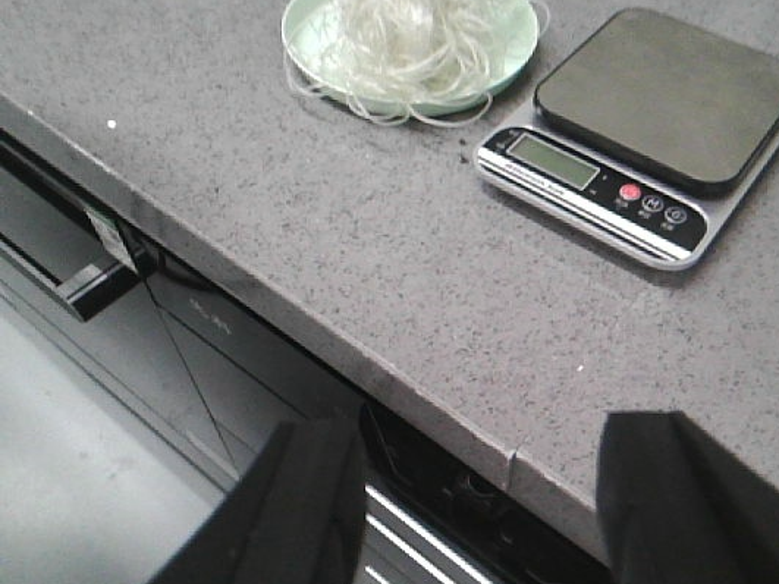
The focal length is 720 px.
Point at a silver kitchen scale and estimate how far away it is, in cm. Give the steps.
Position in the image: (640, 143)
Opposite edges: (547, 75), (752, 182)
Size in pixels = sqrt((752 - 547)^2 + (182 - 75)^2) = 231 px
Real size ≈ 14.3 cm
Depth = focal length * real size / size in pixels = 720 * 14.3 / 231 = 44.6 cm
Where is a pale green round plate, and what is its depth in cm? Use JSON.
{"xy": [308, 31], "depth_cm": 53.4}
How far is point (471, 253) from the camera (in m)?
0.41
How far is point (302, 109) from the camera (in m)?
0.49
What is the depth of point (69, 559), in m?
1.15
